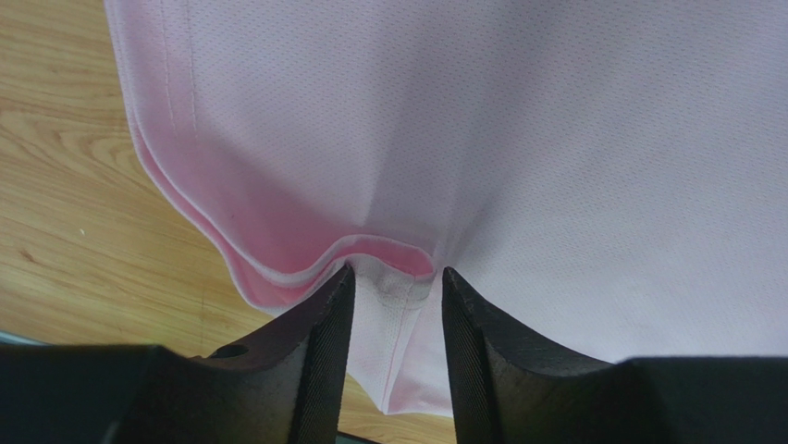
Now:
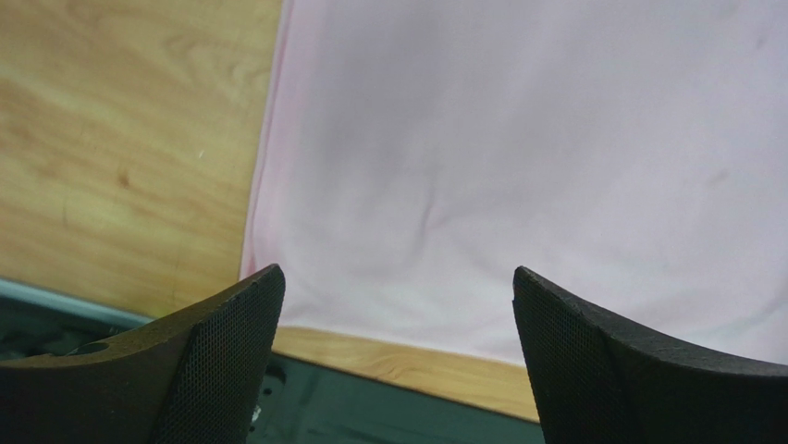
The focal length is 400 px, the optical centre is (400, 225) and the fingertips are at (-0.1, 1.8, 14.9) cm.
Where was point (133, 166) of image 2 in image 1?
[27, 244]
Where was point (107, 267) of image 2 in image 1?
[65, 328]
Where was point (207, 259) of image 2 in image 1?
[144, 326]
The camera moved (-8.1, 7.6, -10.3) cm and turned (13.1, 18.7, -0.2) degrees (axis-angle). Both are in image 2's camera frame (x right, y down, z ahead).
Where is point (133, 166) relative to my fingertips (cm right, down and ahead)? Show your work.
Same point in image 1: (27, 244)
Lens distortion: small
With the camera's turn undone = (27, 244) rotated by (-13.1, -18.7, 0.2) degrees = (-380, 375)
Shift in x = -380 - 133 = -513 px
Pixels from centre = -380 - 400 = -780 px
Depth = (focal length * move right - pixels from centre * move ahead) / shift = (400 * (-8.1) - (-780) * (-10.3)) / (-513) = (-3240 - 8034) / (-513) = -11274 / (-513) = 22.0 cm
Right of the camera: about -14.9 cm
Down from the camera: about -3.3 cm
From the fingertips = (right, down, depth) - fingertips = (-14.9, -3.3, 22.0) - (-0.1, 1.8, 14.9) = (-14.8, -5.1, 7.1) cm
Between the fingers? no
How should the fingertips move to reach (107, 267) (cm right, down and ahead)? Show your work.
Same point in image 1: (65, 328)
Lens distortion: small
With the camera's turn undone = (65, 328) rotated by (-13.1, -18.7, 0.2) degrees = (-337, 519)
Shift in x = -337 - 107 = -444 px
Pixels from centre = -337 - 400 = -737 px
Depth = (focal length * move right - pixels from centre * move ahead) / shift = (400 * (-8.1) - (-737) * (-10.3)) / (-444) = (-3240 - 7591.1) / (-444) = -10831.1 / (-444) = 24.4 cm
Right of the camera: about -18.1 cm
Down from the camera: about 2.6 cm
From the fingertips = (right, down, depth) - fingertips = (-18.1, 2.6, 24.4) - (-0.1, 1.8, 14.9) = (-18.0, 0.8, 9.5) cm
Between the fingers? no
